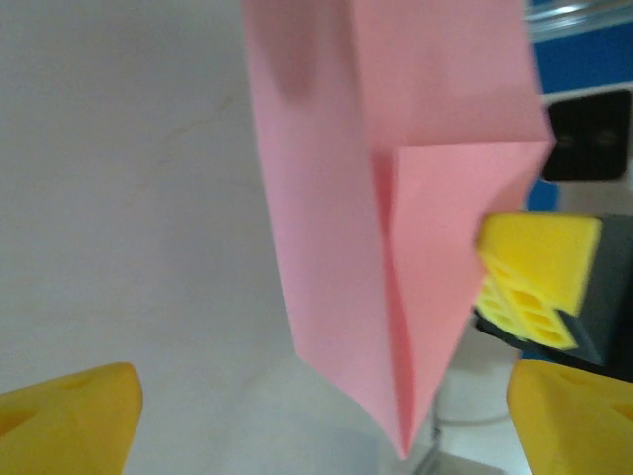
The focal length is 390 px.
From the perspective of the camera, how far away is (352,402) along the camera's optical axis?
0.395 m

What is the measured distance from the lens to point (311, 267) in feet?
0.439

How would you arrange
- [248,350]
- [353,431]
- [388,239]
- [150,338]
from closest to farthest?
[388,239] → [150,338] → [248,350] → [353,431]

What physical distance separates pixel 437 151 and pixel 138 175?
143mm

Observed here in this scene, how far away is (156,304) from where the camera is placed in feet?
0.655

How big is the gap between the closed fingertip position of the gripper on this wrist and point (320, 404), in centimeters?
27.2

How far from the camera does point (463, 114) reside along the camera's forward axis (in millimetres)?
131

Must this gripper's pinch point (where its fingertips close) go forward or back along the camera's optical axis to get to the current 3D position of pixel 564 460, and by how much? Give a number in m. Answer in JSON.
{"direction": "back", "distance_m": 0.019}

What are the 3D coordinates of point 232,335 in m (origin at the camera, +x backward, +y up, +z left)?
(-0.247, -0.063, 0.054)

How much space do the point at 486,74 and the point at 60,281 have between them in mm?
185

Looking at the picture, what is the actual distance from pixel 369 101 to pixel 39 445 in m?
0.105

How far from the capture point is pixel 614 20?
0.602 metres

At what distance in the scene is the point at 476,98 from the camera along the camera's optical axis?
13.5cm

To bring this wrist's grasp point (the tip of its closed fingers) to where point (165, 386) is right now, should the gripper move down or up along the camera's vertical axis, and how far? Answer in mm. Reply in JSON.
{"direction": "down", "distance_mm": 44}

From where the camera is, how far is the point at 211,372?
0.759 ft

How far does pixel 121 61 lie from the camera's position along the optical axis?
181 mm

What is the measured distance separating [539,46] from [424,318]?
29.05 inches

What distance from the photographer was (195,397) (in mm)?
222

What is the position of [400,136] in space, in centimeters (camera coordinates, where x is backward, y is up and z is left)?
(-11.5, 3.0, -2.5)

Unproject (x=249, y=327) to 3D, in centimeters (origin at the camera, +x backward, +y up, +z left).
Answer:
(-26.1, -6.0, 4.5)

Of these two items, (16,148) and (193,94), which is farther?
(193,94)

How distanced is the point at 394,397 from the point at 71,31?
19.1 cm

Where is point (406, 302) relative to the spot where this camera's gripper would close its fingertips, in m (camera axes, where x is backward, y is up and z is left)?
(-0.022, 0.015, -0.025)

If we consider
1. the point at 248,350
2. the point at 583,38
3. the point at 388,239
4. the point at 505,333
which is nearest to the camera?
the point at 388,239

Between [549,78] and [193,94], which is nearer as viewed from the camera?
[193,94]

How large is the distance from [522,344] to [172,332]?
171 millimetres

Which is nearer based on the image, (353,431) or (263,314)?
(263,314)
